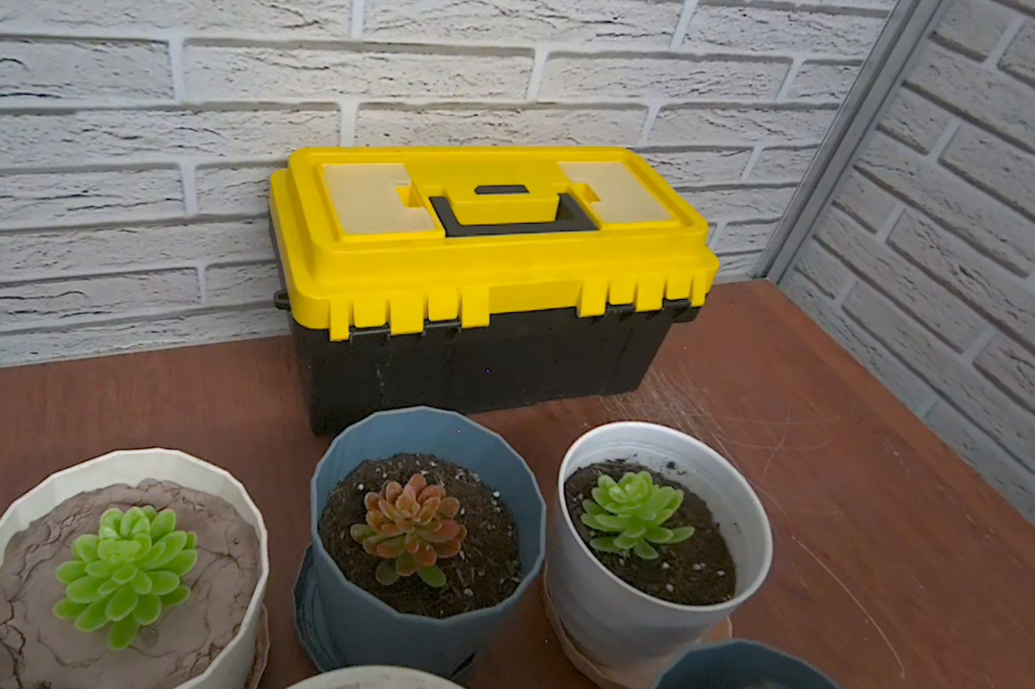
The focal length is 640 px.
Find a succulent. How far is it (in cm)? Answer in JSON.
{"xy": [123, 577], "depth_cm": 31.1}
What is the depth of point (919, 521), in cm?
58.2
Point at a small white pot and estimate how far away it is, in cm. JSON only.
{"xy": [624, 628], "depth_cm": 38.1}
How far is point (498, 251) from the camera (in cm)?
48.0
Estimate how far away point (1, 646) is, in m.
0.301
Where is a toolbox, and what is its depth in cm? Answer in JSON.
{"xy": [491, 276], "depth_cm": 48.3}
